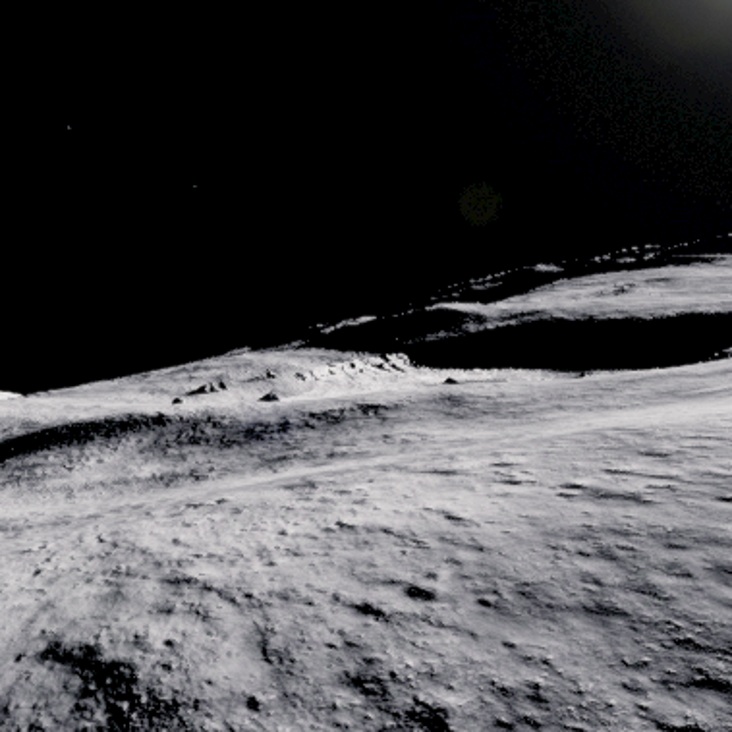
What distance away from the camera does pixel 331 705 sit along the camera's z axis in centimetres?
932

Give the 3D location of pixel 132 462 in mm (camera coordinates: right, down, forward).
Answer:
(-24266, 9949, 67258)

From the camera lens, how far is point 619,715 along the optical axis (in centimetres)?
809

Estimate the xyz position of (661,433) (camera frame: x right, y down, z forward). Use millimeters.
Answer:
(10799, 2455, 22470)

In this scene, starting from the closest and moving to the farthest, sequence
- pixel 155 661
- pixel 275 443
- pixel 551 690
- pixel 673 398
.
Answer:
pixel 551 690
pixel 155 661
pixel 673 398
pixel 275 443

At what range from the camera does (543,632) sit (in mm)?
10127

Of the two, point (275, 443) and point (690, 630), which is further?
point (275, 443)

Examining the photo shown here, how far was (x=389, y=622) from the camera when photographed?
36.9 feet

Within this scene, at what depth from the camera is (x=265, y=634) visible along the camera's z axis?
11579 mm

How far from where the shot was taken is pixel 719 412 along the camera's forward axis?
92.6ft

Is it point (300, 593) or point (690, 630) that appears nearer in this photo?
point (690, 630)

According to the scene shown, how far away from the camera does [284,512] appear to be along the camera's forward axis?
1933 centimetres

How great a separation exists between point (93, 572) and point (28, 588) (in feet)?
4.77

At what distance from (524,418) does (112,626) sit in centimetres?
4319

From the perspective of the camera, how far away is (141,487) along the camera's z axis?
54234 millimetres

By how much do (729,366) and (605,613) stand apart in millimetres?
56222

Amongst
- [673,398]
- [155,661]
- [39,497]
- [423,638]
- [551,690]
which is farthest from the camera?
[39,497]

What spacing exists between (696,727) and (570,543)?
5.44 metres

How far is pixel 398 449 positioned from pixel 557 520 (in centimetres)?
3243

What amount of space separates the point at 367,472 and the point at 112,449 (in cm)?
5864

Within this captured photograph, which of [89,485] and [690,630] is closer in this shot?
[690,630]

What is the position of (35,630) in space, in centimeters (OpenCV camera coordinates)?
(-656, 524, 1331)

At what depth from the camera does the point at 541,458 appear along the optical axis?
21.0 m
